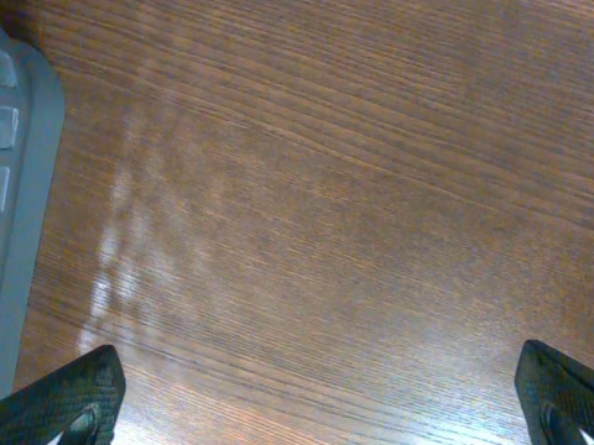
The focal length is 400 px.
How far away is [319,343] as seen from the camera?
250 mm

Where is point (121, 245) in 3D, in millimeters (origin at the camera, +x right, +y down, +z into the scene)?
(-113, 15, 268)

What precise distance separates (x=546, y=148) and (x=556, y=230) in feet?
0.15

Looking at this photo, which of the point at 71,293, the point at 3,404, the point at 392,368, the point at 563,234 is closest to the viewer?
the point at 3,404

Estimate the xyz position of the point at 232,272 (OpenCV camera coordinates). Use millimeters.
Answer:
(-40, 31, 255)

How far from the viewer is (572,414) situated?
0.07 metres

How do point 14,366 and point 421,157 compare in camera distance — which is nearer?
point 421,157

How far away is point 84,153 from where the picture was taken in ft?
0.86

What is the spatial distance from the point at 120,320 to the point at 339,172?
0.18m

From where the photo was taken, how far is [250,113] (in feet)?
0.78

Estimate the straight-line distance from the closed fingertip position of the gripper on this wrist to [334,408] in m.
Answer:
0.18

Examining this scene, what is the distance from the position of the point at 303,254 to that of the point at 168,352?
0.12 m

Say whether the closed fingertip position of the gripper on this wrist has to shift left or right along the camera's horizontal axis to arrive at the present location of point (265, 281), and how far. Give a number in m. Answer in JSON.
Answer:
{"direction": "left", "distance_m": 0.024}

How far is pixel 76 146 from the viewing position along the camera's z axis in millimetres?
263

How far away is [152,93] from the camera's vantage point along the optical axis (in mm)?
247

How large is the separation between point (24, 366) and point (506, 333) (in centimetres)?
32.9

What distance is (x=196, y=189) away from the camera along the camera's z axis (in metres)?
0.25

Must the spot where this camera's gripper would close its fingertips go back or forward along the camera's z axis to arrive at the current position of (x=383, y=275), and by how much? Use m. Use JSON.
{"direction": "forward", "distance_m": 0.140}

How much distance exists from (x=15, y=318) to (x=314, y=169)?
226mm

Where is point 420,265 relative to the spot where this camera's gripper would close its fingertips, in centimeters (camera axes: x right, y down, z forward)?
(6.7, -0.9, 13.5)

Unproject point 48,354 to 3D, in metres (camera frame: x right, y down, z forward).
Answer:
(-0.175, 0.094, 0.294)

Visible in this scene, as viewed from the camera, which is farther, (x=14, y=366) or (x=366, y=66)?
(x=14, y=366)

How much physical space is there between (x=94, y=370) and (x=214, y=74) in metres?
0.19

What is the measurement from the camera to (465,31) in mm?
206

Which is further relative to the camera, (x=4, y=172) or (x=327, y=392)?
(x=327, y=392)

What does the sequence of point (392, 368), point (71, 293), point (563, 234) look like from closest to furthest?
point (563, 234), point (392, 368), point (71, 293)

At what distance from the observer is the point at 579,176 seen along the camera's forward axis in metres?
0.20
